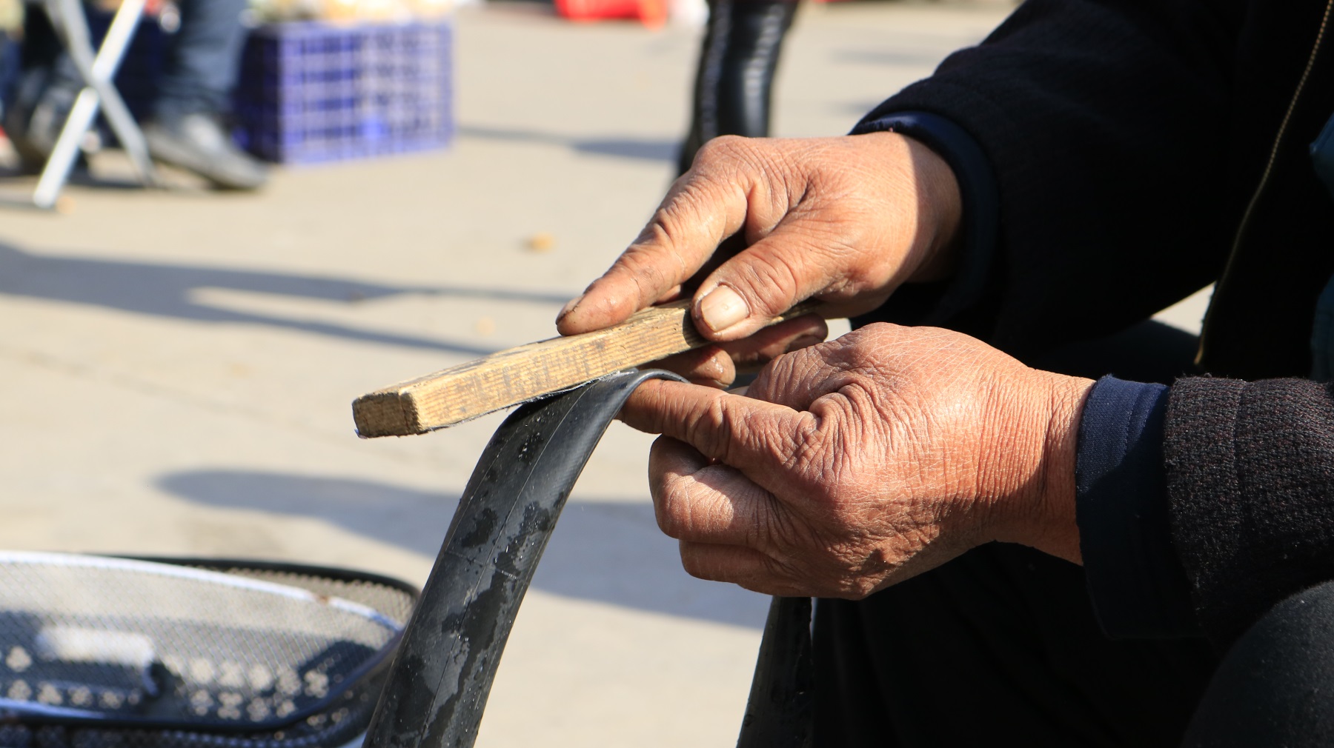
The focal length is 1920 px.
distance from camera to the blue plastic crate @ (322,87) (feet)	11
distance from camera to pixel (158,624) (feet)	4
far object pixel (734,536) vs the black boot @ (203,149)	black boot @ (203,149)
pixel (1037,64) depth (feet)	4
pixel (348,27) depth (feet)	11
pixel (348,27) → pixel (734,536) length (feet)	8
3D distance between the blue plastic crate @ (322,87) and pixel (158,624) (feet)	7
